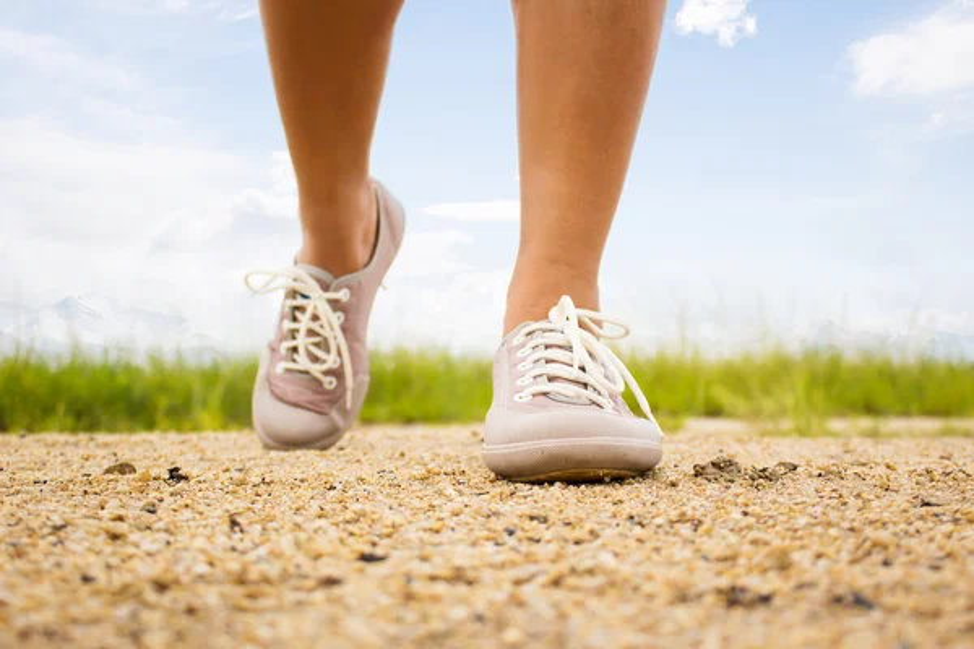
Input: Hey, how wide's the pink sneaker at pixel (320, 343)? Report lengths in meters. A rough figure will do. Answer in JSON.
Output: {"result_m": 0.09}
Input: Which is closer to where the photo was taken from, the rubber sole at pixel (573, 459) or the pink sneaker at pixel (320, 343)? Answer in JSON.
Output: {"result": "rubber sole"}
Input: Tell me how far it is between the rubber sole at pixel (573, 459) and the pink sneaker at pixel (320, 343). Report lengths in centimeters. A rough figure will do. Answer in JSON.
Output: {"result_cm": 28}
